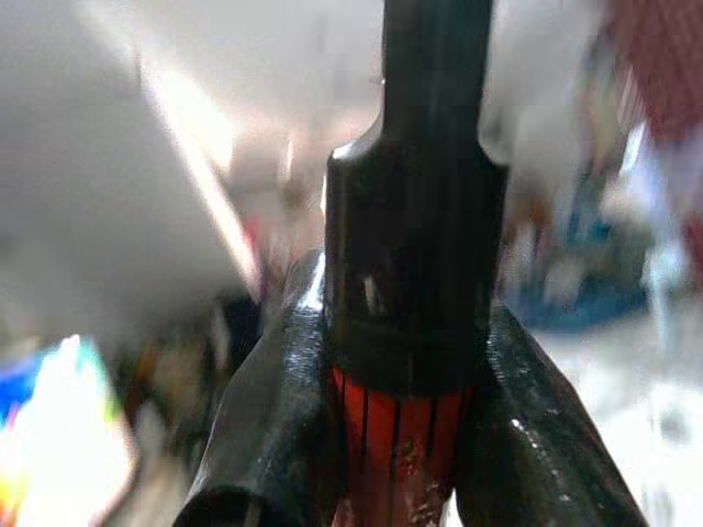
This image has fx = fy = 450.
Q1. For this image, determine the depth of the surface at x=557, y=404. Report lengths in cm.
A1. 5.6 cm

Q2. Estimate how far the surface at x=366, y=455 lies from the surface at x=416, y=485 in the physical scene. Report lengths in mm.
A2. 9 mm

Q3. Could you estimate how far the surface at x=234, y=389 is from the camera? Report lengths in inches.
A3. 2.3 in

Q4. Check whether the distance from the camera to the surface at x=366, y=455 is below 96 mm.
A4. yes

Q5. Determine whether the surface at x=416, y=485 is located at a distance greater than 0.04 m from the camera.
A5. yes

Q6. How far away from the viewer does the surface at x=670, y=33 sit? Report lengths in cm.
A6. 85.2 cm

